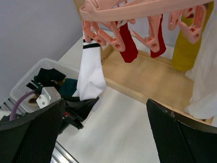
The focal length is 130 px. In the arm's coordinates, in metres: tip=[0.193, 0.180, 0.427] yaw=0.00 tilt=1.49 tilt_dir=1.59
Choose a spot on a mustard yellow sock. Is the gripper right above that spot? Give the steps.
Mustard yellow sock: at (185, 51)
Going straight down, the gripper lands at: (131, 152)
Gap right in the image ≈ 0.235 m
Gap up in the image ≈ 0.293 m
Image right, in the arm's axes = (cos(yaw), sin(yaw)) = (cos(0.00), sin(0.00)) = (1.000, 0.000)
Image up, in the arm's axes = (-sin(yaw), cos(yaw)) = (0.000, 1.000)
Move = gap right · image right + gap up · image up = 0.235 · (1.000, 0.000) + 0.293 · (0.000, 1.000) = (0.235, 0.293) m
Goal = tip + move = (0.193, 0.180) + (0.235, 0.293) = (0.428, 0.473) m
Length of the move = √(0.235² + 0.293²) = 0.376 m
Lined up (within 0.02 m)? 0.376 ≥ 0.02, so no
